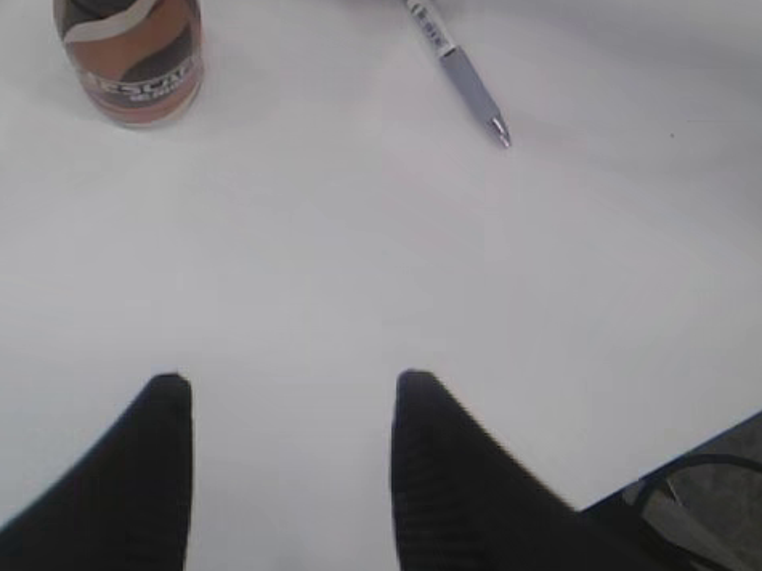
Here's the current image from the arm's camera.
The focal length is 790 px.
Q: How far must I push the gripper forward so the fingertips line up with the bottle at (127,12)?
A: Around 18.5 cm.
Q: Which side of the fingers is the bottle at (127,12) on, and how far over?
A: Left by 5.7 cm.
